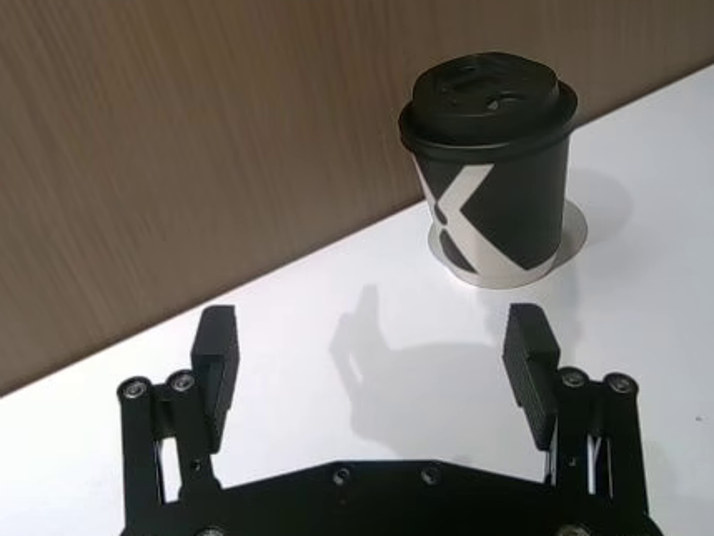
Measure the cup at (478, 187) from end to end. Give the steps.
Real size ≈ 12.3 cm
Opposite edges: (467, 280), (495, 52)
Apparent size = √((495 − 467)² + (280 − 52)²) = 230 px
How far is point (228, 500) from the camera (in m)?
0.116
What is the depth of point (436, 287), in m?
0.367
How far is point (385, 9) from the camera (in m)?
0.385
